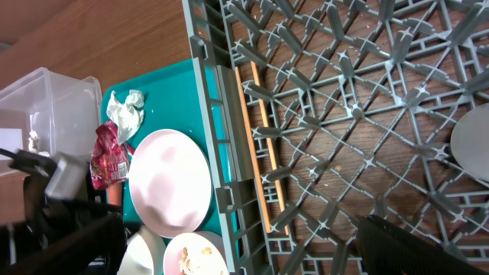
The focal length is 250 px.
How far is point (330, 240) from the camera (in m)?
0.307
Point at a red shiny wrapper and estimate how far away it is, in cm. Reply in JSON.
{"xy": [109, 161], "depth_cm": 49.5}
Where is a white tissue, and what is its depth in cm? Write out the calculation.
Pixel: (126, 117)
Edges: (109, 118), (143, 116)
Apparent span = sqrt((143 - 109)^2 + (118 - 116)^2) = 34 px
Physical span ≈ 6.2 cm
Distance = focal length * physical span / apparent span = 250 * 6.2 / 34 = 45.6 cm
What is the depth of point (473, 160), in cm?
22.9
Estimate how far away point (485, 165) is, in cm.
22.6
